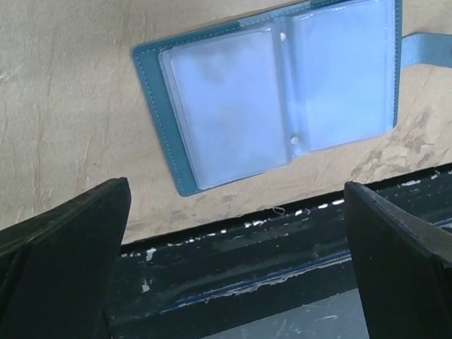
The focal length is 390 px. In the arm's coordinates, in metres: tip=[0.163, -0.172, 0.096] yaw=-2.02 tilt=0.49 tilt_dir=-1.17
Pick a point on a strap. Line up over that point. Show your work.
Strap: at (449, 51)
Going straight down, the gripper lands at: (191, 104)
Offset right in the image ≈ 0.159 m
Offset up in the image ≈ 0.020 m
Image right, in the arm's axes = (cos(yaw), sin(yaw)) = (cos(-2.02), sin(-2.02)) = (-0.434, -0.901)
Image up, in the arm's axes = (-sin(yaw), cos(yaw)) = (0.901, -0.434)
Move = offset right × image right + offset up × image up = 0.159 × (-0.434, -0.901) + 0.020 × (0.901, -0.434) = (-0.051, -0.152) m
Goal = tip + move = (0.163, -0.172) + (-0.051, -0.152) = (0.112, -0.324) m
Length of the move = √((-0.051)² + (-0.152)²) = 0.160 m
Already lined up (within 0.02 m)? 0.160 ≥ 0.02, so no
